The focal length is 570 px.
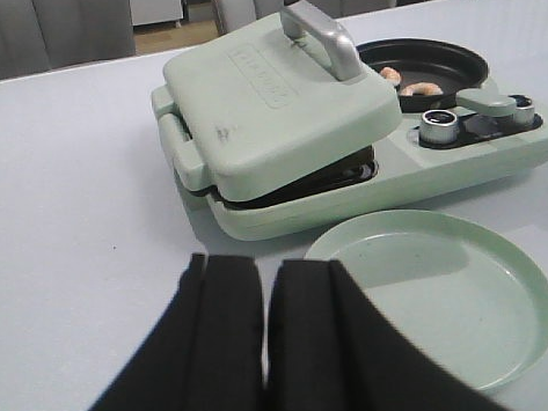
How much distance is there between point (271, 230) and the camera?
464mm

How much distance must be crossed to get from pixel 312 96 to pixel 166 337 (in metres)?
0.40

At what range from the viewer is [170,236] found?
522 millimetres

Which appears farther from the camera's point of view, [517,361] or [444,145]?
[444,145]

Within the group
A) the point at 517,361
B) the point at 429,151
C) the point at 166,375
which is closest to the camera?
the point at 166,375

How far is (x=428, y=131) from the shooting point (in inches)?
20.01

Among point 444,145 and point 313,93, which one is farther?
point 444,145

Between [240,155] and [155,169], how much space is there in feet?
0.69

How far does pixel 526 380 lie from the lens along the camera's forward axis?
0.38 metres

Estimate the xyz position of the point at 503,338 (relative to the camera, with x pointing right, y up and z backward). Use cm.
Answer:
(15.8, -9.1, -40.2)

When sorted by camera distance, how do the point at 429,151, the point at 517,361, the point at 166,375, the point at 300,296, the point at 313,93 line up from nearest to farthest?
the point at 166,375, the point at 300,296, the point at 517,361, the point at 313,93, the point at 429,151

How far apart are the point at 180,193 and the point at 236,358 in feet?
1.61

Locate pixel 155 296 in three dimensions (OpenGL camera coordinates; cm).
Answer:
(-9.4, -7.3, -46.2)

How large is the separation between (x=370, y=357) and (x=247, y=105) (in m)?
0.42

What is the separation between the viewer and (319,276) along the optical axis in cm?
10.8

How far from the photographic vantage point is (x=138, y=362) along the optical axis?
0.265ft

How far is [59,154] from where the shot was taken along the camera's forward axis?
2.166 feet

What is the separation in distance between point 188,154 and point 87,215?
14.5 centimetres

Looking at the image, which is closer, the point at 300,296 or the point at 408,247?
the point at 300,296

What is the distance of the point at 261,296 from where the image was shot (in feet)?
0.33

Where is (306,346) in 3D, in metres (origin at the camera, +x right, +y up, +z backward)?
(0.005, -0.022, -0.090)

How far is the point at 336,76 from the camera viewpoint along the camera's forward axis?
1.550 feet
